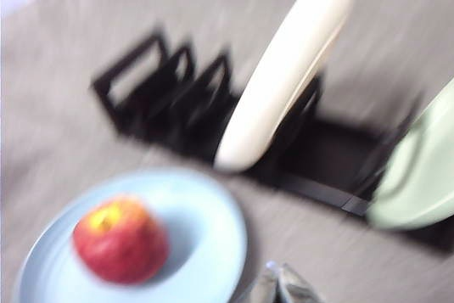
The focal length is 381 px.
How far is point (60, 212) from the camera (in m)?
0.410
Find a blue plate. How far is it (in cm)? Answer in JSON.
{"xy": [183, 289], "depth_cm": 33.9}
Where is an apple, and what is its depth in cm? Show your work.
Pixel: (119, 239)
Endpoints: (93, 209), (150, 277)
Apparent span = √((150 - 93)² + (277 - 209)²) = 89 px
Actual span ≈ 7.4 cm
Depth = focal length × actual span / apparent span = 381 × 7.4 / 89 = 31.7 cm
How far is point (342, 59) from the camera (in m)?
0.535
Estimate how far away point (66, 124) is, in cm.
49.9
